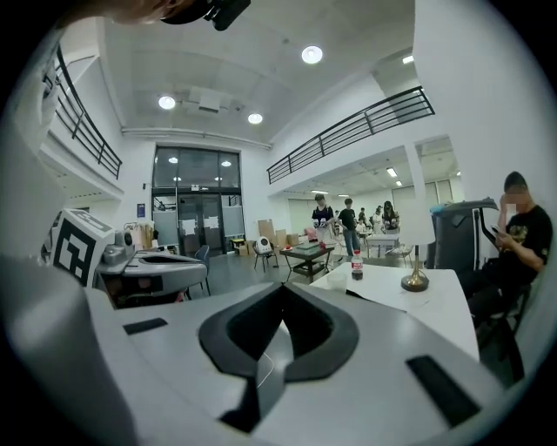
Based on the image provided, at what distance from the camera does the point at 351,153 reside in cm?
274.2

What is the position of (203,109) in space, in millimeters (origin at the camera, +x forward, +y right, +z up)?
(2780, -2325, 3241)

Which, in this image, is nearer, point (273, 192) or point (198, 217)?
point (198, 217)

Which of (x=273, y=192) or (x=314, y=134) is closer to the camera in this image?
(x=314, y=134)

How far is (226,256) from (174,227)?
2.153 m

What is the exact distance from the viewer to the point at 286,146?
4.808 metres

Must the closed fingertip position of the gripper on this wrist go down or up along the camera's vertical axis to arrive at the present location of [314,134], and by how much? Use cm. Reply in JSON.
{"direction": "up", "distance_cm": 280.7}

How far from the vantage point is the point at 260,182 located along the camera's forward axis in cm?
568.8

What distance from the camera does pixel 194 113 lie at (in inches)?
125.03

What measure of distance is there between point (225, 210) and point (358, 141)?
16.134 ft

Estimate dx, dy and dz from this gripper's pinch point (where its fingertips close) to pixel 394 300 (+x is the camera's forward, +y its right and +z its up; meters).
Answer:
(0.259, 0.426, -0.248)

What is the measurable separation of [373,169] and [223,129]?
18.004ft

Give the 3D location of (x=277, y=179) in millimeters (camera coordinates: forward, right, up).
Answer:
(5421, -271, 1789)

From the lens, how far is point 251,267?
313.5cm

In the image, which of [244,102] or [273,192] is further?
[273,192]

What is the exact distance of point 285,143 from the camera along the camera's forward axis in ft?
16.074

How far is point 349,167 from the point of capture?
310.6cm

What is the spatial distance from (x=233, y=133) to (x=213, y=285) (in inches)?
210.78

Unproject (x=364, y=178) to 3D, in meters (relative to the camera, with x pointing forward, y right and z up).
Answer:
(4.112, 2.833, 1.521)

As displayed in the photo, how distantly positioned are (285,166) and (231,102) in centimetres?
301.9

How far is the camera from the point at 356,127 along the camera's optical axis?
2.590 m

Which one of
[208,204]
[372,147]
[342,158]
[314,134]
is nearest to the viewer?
[372,147]

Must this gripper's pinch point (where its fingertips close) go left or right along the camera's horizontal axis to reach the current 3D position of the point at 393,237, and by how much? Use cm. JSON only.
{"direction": "right", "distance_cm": 237.5}

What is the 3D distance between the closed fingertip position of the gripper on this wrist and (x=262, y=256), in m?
2.899

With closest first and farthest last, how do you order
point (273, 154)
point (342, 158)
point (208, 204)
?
1. point (342, 158)
2. point (208, 204)
3. point (273, 154)

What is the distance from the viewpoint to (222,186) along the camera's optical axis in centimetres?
494.9

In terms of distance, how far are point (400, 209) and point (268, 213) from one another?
20.144 ft
